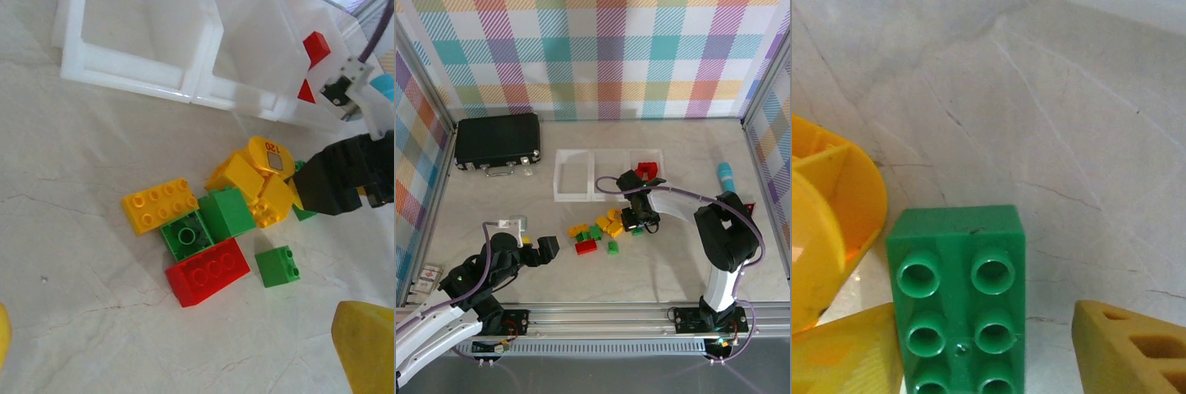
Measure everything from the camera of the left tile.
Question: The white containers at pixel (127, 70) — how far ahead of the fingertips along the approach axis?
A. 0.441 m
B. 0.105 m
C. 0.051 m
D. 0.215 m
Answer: D.

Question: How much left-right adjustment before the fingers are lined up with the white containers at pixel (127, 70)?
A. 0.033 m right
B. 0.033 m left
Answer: B.

